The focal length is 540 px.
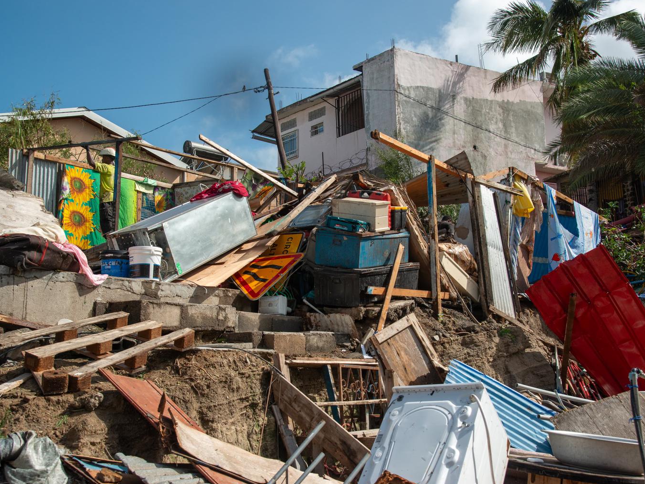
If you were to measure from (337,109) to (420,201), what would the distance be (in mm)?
12253

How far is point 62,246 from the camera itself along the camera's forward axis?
585 cm

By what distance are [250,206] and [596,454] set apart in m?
8.90

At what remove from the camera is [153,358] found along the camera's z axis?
550cm

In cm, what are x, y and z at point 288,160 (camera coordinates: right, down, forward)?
(-154, -373, 2476)

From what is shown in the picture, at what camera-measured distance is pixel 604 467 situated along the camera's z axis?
137 inches

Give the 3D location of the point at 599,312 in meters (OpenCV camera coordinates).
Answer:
(4.07, 1.03, 7.97)

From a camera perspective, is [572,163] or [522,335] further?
[572,163]

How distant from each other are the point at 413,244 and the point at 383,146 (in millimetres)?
11346

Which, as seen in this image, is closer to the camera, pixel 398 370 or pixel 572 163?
pixel 398 370

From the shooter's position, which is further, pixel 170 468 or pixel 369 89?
pixel 369 89

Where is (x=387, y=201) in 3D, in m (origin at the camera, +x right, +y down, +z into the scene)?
(1.02, -0.64, 8.56)

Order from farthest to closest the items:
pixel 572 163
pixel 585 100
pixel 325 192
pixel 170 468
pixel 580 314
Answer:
pixel 572 163 > pixel 585 100 > pixel 325 192 > pixel 580 314 > pixel 170 468

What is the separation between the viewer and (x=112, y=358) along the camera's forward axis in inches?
194

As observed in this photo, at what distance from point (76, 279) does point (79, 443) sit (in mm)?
2040

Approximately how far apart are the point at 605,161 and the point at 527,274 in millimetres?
9656

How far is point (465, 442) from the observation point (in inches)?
132

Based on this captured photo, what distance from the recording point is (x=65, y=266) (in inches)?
229

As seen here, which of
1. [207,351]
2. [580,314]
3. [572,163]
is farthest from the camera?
[572,163]

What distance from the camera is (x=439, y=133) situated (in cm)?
2093

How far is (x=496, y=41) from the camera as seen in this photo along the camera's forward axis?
69.0 ft

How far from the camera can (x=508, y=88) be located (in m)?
22.7

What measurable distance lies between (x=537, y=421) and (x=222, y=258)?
490cm
